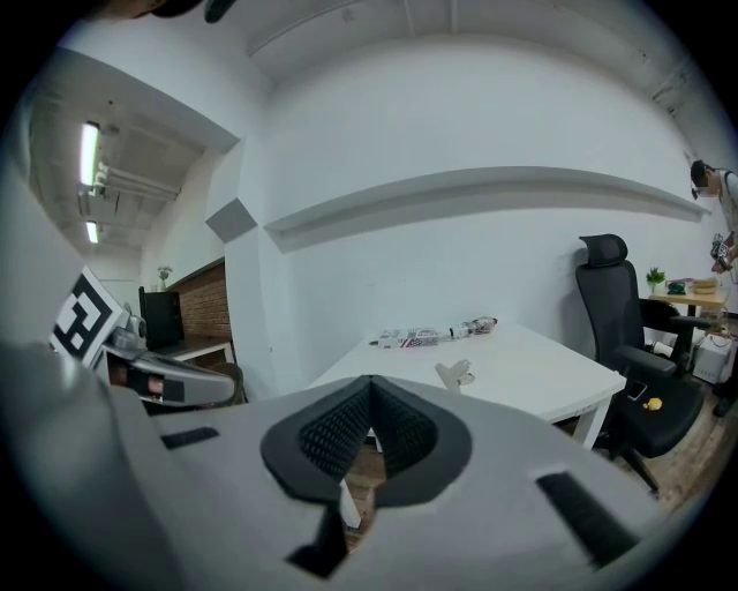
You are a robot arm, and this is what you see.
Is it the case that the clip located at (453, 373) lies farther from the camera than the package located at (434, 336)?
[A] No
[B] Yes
A
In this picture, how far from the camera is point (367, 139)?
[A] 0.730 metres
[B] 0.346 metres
A
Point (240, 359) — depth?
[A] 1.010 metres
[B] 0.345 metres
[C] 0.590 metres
A
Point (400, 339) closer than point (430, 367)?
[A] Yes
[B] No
B
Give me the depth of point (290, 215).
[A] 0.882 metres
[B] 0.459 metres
A
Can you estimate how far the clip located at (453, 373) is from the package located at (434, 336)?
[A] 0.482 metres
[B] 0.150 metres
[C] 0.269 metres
C
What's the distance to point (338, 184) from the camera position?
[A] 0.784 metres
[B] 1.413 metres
A
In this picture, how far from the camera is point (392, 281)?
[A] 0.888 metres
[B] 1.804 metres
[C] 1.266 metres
A
